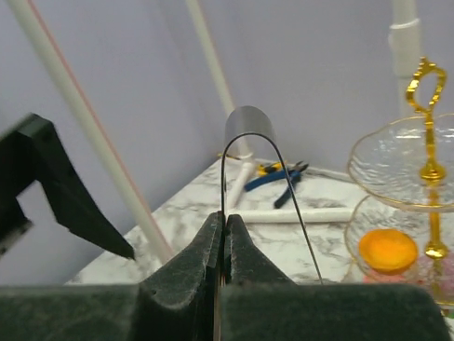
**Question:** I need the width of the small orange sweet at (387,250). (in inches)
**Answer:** 2.3

